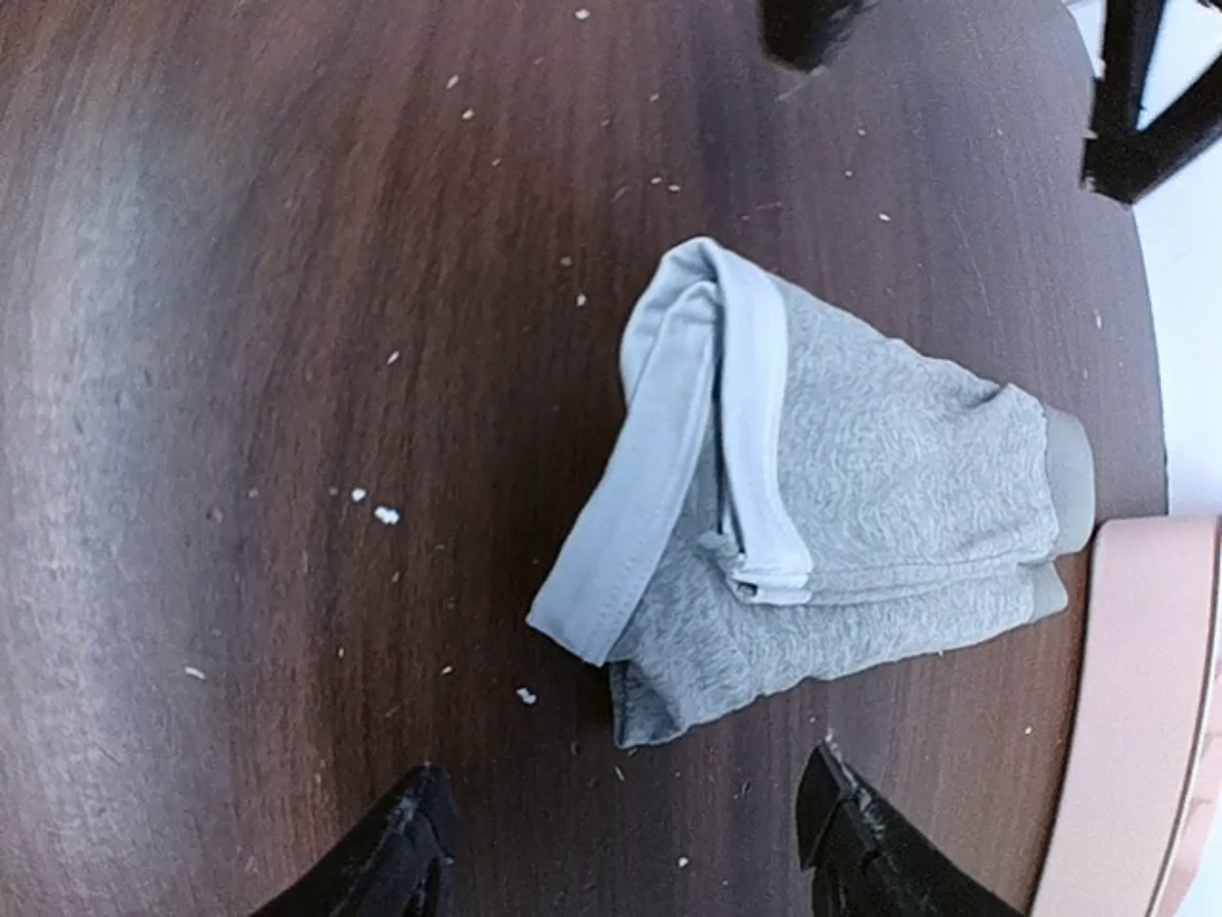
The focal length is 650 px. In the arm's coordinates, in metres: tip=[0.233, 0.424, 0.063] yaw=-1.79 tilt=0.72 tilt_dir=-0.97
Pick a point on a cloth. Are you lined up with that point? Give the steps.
Cloth: pixel (821, 505)
Spot straight below the gripper: (515, 719)
Gap right in the picture ≈ 0.076 m
Gap up in the picture ≈ 0.047 m
Picture right, in the arm's axes = (cos(yaw), sin(yaw)) = (cos(-1.79), sin(-1.79)) = (-0.217, -0.976)
Picture up, in the arm's axes = (-sin(yaw), cos(yaw)) = (0.976, -0.217)
Move = gap right · picture right + gap up · picture up = 0.076 · (-0.217, -0.976) + 0.047 · (0.976, -0.217) = (0.029, -0.084) m
Target = tip + move = (0.233, 0.424) + (0.029, -0.084) = (0.262, 0.340) m
Distance to move = √(0.029² + (-0.084)²) = 0.089 m
Lined up (within 0.02 m)? 0.089 ≥ 0.02, so no
